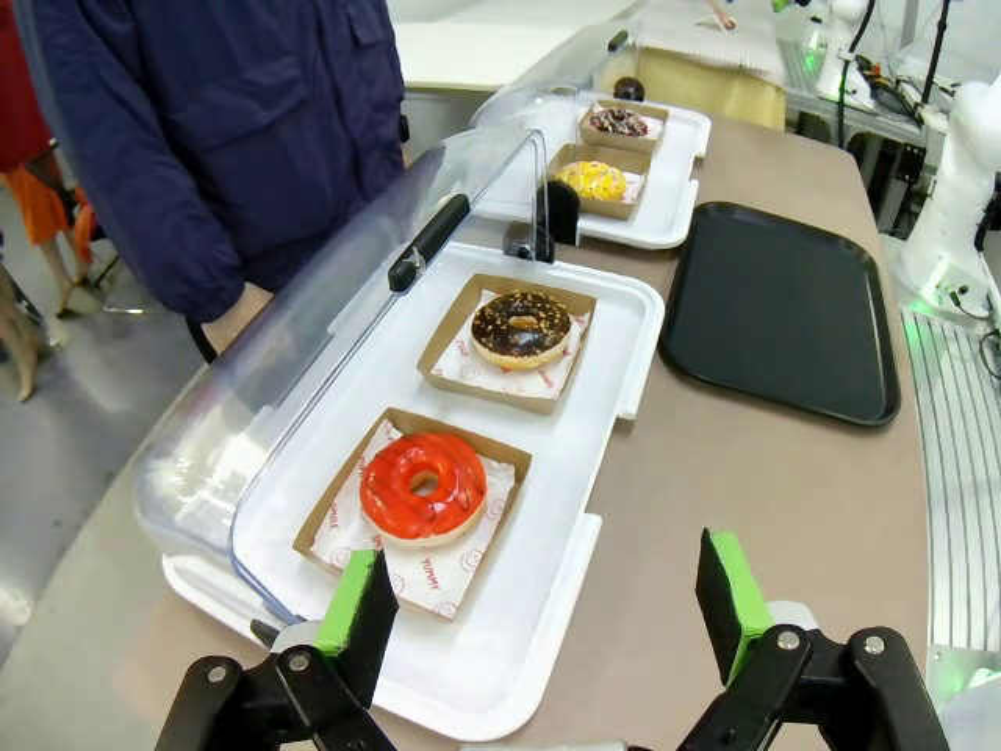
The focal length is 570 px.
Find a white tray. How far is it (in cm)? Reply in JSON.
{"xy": [466, 676], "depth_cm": 34.9}
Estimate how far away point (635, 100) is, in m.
0.899
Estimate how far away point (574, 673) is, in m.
0.352
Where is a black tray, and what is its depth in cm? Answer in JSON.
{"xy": [776, 312], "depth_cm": 58.4}
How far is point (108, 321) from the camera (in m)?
1.926
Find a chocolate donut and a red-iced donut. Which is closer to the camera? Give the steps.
Chocolate donut: pixel (523, 327), depth: about 53.7 cm
Red-iced donut: pixel (429, 520), depth: about 39.7 cm
Depths: 39.7 < 53.7
Closer to the camera: red-iced donut
